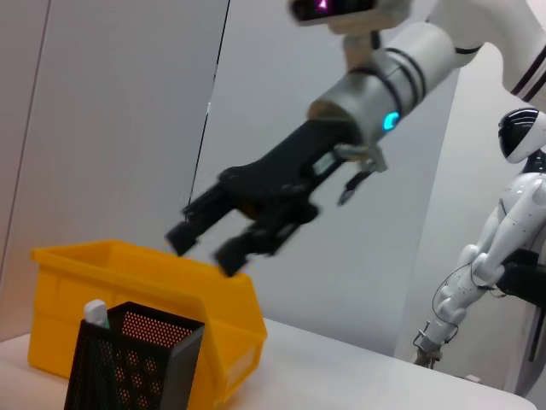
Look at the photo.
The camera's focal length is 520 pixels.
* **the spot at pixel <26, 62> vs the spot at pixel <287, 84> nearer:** The spot at pixel <26, 62>.
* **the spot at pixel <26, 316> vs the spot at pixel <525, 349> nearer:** The spot at pixel <26, 316>.
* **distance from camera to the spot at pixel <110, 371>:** 37.2 cm.
